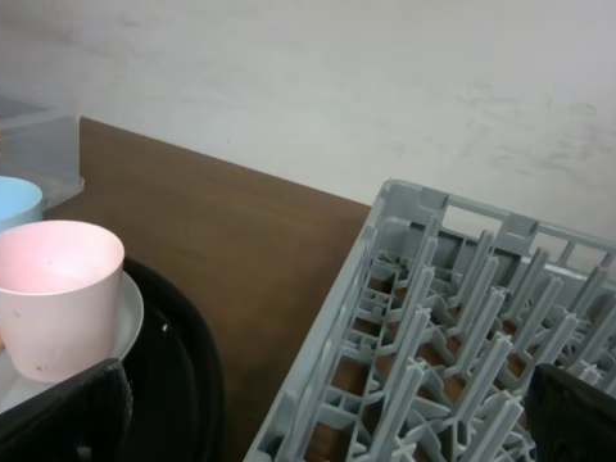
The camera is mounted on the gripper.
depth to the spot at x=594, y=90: 48 centimetres.
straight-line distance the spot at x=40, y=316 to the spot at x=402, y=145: 48 centimetres.
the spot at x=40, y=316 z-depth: 23 centimetres.
